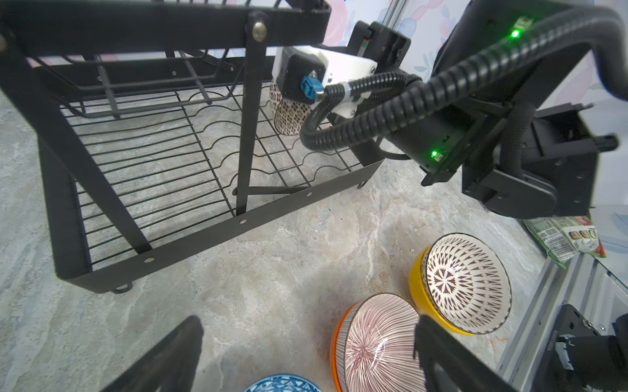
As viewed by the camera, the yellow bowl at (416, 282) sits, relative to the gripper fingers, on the right.
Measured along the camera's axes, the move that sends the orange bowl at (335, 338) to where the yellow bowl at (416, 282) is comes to 11.6 centimeters to the right, 3.1 centimeters up and 6.6 centimeters forward.
